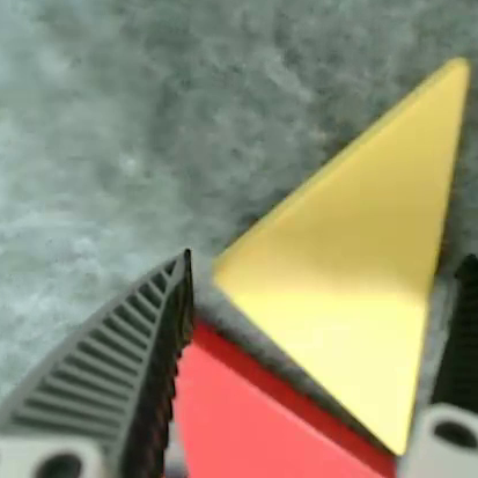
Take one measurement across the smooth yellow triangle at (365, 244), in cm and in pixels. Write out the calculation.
Physical size ≈ 4.1 cm
Edges: (255, 226), (437, 257)
Size in the image = √((437 - 255)² + (257 - 226)²) = 185 px
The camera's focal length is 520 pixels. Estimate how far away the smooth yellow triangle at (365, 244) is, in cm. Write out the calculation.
Depth = focal length · physical size / size in the image = 520 · 4.1 / 185 = 11.5 cm
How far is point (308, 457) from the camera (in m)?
0.142
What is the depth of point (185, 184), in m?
0.130
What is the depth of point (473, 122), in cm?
11.5
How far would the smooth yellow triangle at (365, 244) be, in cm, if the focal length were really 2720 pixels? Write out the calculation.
Depth = focal length · physical size / size in the image = 2720 · 4.1 / 185 = 60.3 cm
